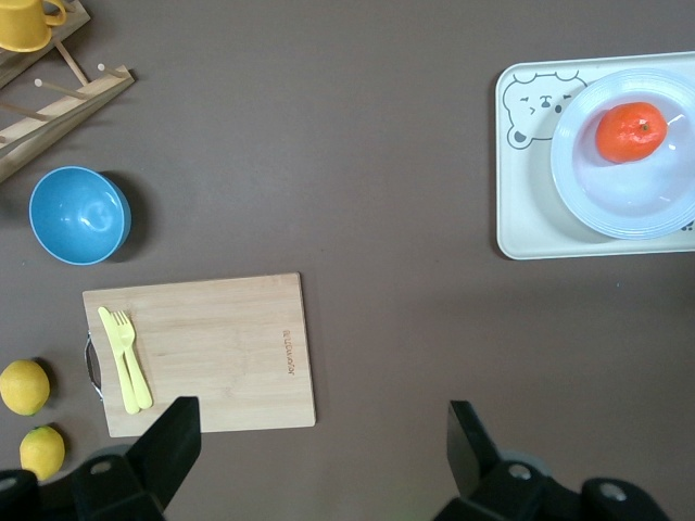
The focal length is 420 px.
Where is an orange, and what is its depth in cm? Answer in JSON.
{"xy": [632, 131], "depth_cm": 51.8}
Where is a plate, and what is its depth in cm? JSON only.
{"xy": [630, 202], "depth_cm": 58.7}
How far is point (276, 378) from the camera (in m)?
0.637
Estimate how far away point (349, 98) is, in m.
0.585
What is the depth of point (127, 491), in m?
0.094
